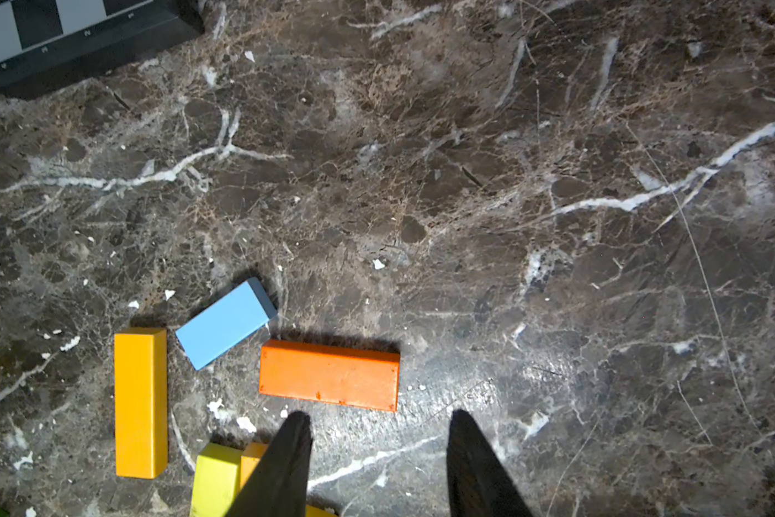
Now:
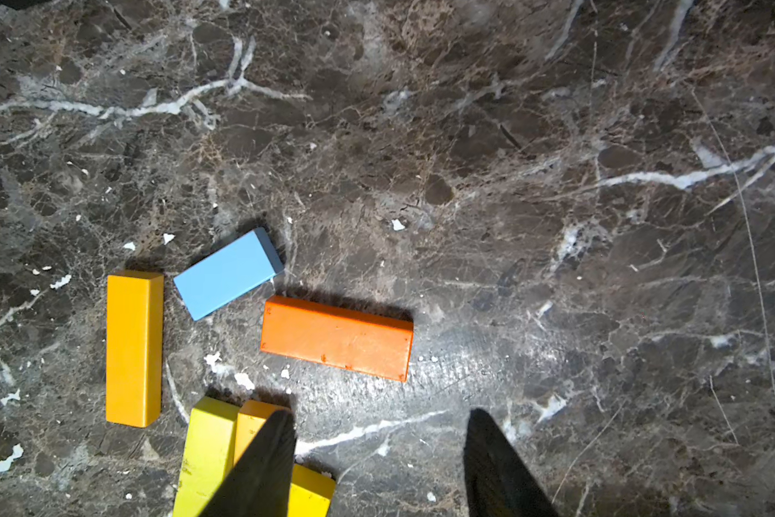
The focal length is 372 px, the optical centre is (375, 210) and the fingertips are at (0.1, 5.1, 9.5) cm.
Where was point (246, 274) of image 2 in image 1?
[242, 322]
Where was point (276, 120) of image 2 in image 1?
[262, 178]
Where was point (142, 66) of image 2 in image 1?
[140, 140]
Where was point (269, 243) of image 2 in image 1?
[262, 291]
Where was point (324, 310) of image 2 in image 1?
[317, 349]
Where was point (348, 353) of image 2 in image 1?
[341, 389]
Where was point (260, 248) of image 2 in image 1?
[254, 296]
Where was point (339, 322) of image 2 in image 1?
[330, 359]
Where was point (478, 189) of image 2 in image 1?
[448, 226]
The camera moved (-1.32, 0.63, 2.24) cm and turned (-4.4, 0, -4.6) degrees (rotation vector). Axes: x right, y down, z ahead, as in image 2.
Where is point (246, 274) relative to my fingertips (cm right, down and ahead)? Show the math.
Match in image 1: (242, 322)
Lens distortion: small
Without the rotation = (242, 322) rotated by (4.4, 0, 4.6) degrees = (237, 281)
Disparity in x = 237 − 246 = -9 px, too small to triangulate
Depth ≈ 22.1 cm
Right of the camera ≈ -7.7 cm
Down from the camera ≈ 3.6 cm
From the fingertips = (right, down, depth) − fingertips = (-7.7, 3.6, 22.1) − (0.1, 5.1, 9.5) = (-7.8, -1.5, 12.6) cm
Between the fingers? no
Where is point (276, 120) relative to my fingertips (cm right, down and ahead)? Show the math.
Match in image 1: (262, 178)
Lens distortion: small, but non-square pixels can throw off triangulation
Depth ≈ 22.6 cm
Right of the camera ≈ -6.0 cm
Down from the camera ≈ -5.1 cm
From the fingertips = (right, down, depth) − fingertips = (-6.0, -5.1, 22.6) − (0.1, 5.1, 9.5) = (-6.1, -10.2, 13.1) cm
Between the fingers? no
